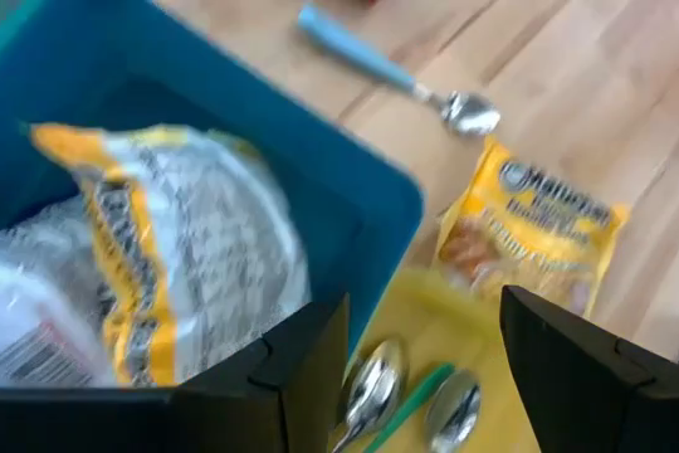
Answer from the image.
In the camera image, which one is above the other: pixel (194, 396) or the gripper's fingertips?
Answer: The gripper's fingertips.
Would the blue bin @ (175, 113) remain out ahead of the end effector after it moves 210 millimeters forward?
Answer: No.
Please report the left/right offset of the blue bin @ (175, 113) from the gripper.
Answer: Left: 136 millimeters.
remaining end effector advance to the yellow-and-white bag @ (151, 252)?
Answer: 34 millimeters.
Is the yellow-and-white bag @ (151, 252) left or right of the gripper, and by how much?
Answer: Left: 95 millimeters.
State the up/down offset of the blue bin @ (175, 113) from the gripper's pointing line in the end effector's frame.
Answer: Up: 39 millimeters.
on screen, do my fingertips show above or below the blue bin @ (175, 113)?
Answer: Below.
